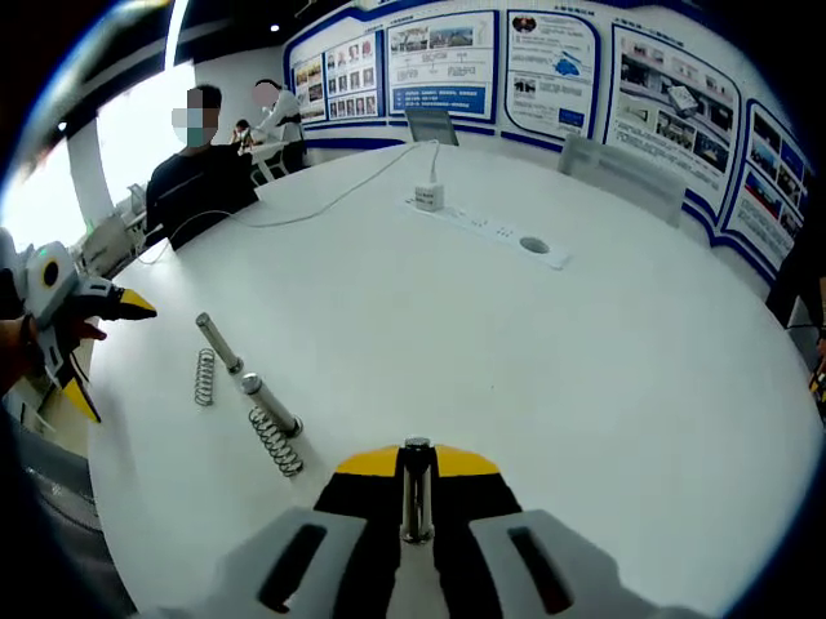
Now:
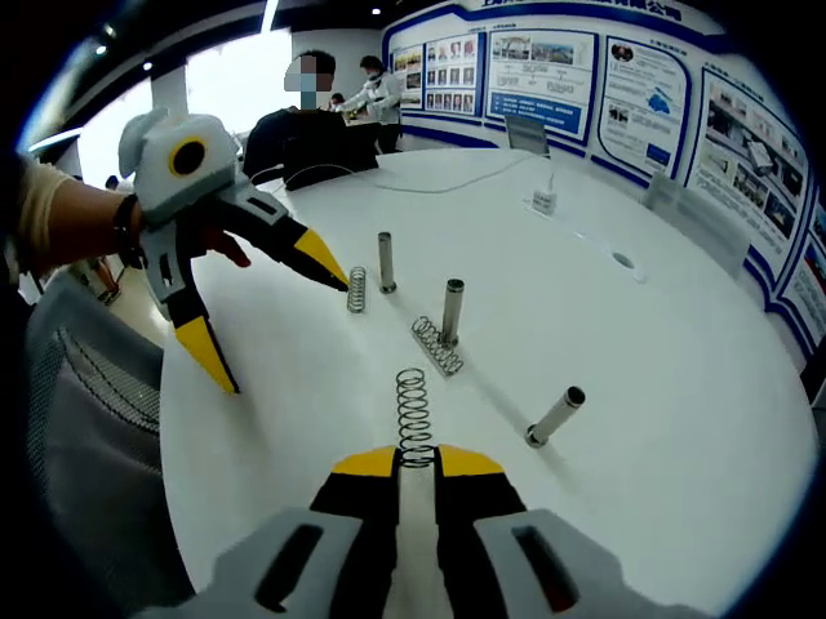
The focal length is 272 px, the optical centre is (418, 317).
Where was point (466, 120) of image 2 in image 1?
[371, 122]
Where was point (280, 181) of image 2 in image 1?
[165, 241]
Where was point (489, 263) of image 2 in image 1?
[348, 302]
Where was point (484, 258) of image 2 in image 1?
[343, 296]
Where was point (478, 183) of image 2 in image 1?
[357, 194]
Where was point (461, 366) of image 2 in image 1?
[304, 462]
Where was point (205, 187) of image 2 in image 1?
moved
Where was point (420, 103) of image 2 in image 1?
[324, 114]
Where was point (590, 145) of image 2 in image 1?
[498, 121]
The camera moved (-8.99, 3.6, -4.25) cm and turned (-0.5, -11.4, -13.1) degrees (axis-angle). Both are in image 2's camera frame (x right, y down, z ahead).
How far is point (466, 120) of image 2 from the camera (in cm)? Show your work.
In image 1: (371, 122)
Lens distortion: too large to triangulate
Depth ~ 247.0 cm
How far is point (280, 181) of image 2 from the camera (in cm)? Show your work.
In image 1: (165, 241)
Lens distortion: too large to triangulate
Depth ~ 57.0 cm
